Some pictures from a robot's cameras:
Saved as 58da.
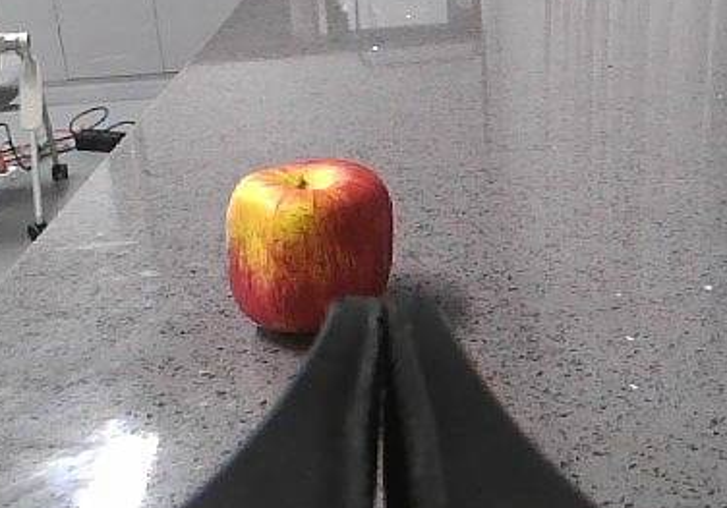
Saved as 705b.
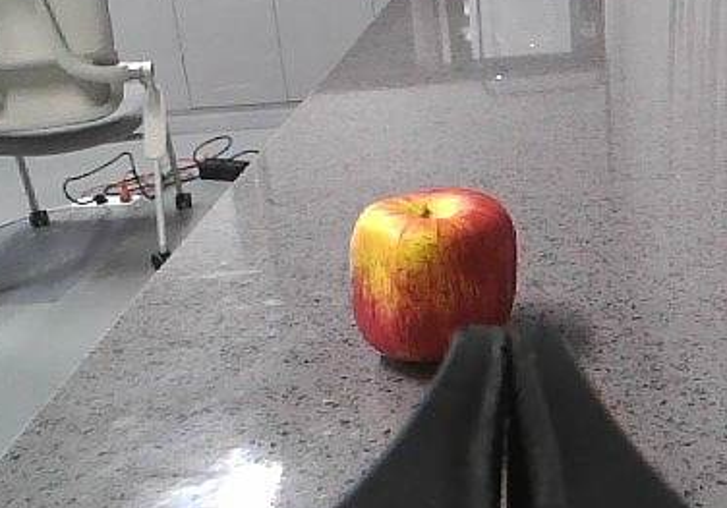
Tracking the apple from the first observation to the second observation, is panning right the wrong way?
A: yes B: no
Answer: B
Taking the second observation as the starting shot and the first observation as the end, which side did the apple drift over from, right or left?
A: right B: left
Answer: A
